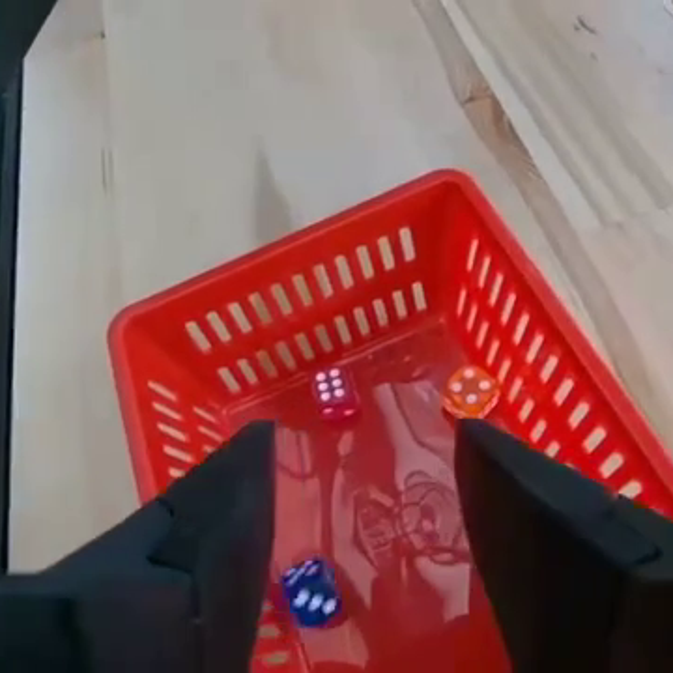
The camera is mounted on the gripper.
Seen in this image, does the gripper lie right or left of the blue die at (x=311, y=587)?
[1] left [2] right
2
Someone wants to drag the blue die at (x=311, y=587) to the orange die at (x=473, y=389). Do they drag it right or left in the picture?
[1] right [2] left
1
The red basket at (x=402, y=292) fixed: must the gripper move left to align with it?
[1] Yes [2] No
2
